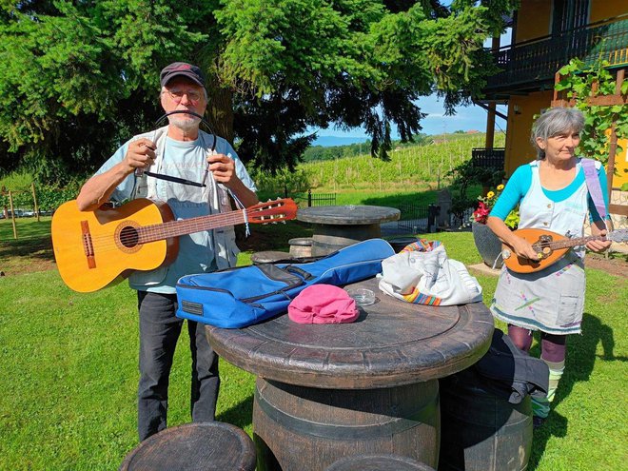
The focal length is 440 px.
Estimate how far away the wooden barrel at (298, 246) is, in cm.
558.6
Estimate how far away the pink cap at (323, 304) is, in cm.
197.1
